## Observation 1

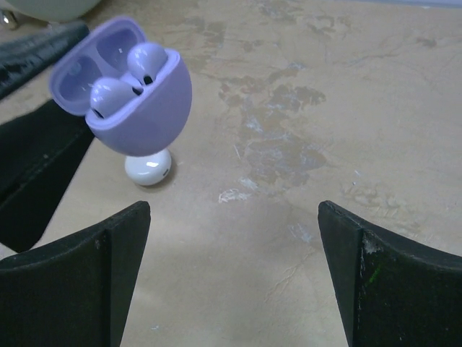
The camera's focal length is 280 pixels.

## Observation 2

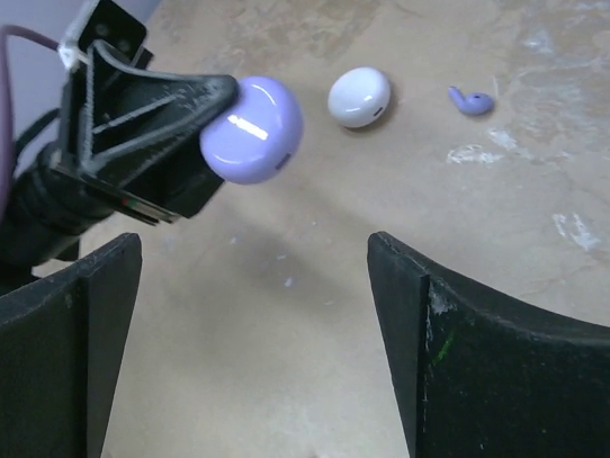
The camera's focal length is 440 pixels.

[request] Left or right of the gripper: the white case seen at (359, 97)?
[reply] right
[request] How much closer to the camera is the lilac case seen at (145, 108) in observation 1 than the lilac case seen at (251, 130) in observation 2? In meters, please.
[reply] 0.076 m
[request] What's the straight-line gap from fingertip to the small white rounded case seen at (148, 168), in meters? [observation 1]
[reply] 0.170 m
